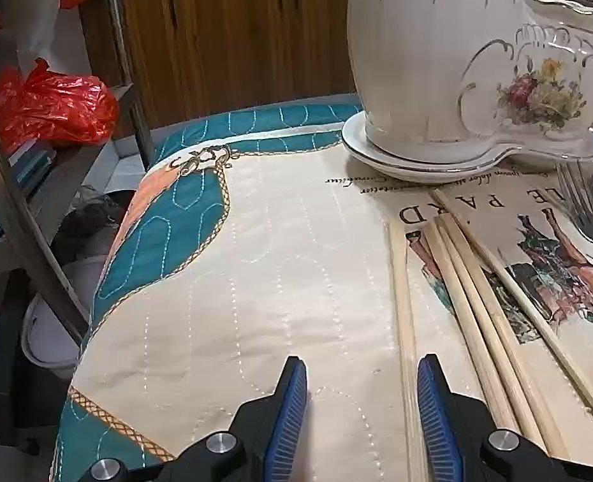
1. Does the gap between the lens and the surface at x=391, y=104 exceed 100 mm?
yep
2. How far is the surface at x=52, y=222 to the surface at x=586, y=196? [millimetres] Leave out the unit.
495
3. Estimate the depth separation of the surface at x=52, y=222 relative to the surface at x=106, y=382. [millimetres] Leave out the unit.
250
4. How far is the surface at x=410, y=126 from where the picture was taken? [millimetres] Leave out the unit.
190
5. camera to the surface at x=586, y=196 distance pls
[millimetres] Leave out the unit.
198
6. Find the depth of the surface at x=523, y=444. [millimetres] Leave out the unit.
64
